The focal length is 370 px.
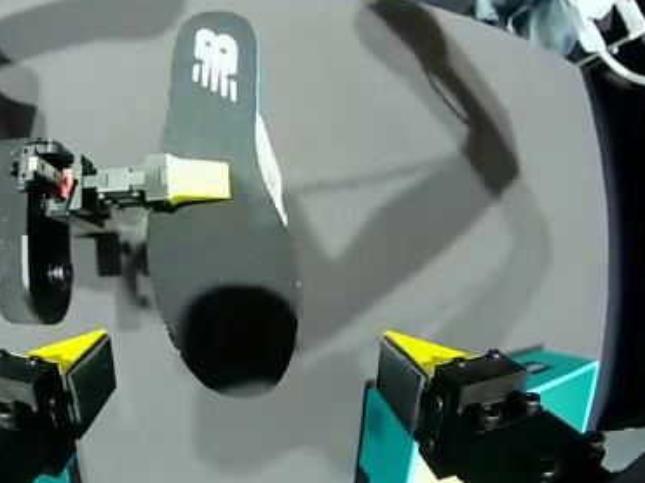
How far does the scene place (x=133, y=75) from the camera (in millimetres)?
408

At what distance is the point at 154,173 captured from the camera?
0.606 ft

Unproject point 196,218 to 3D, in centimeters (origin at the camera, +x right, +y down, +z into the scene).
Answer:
(-7.4, -1.3, 20.7)

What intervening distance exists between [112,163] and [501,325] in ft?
2.059

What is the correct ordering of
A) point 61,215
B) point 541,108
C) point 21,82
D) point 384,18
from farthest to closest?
1. point 541,108
2. point 384,18
3. point 21,82
4. point 61,215

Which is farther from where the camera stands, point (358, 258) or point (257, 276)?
point (358, 258)

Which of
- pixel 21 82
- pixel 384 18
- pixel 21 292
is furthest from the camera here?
pixel 384 18

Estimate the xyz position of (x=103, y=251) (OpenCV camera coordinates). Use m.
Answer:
(-0.261, 0.018, 0.390)

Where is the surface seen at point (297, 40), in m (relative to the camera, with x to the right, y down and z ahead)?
(-0.029, -0.288, 0.478)

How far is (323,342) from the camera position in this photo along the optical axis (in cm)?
46.5

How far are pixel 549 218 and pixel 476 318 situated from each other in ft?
0.831

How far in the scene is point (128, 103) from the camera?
1.329ft

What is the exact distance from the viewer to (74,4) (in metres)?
0.378

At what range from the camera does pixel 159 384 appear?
40.2 centimetres

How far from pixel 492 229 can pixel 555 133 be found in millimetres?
295

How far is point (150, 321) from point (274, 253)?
271mm

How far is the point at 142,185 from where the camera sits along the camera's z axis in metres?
0.183

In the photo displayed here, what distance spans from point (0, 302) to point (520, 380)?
9.45 inches

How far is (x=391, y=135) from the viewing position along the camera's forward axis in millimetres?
510

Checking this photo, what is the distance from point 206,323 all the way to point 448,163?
0.455 meters

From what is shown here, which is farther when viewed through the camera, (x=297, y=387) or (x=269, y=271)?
(x=297, y=387)

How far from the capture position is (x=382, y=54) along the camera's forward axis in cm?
51.7

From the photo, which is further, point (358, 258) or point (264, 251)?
point (358, 258)
